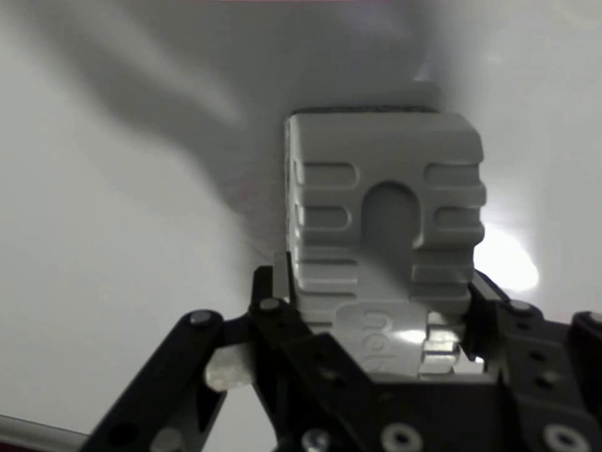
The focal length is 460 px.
- farther object (the grey eraser at [387, 214] | point [507, 92]): point [507, 92]
- camera proximity point [293, 85] vs point [225, 277]: point [293, 85]
- point [186, 52] z distance from camera: 6.4 inches
- point [185, 104] camera range: 6.8 inches
- depth of point [200, 175]: 7.5 inches
- viewer distance to point [76, 143]: 7.2 inches
- the grey eraser at [387, 214] → point [507, 92] length: 3.0 inches
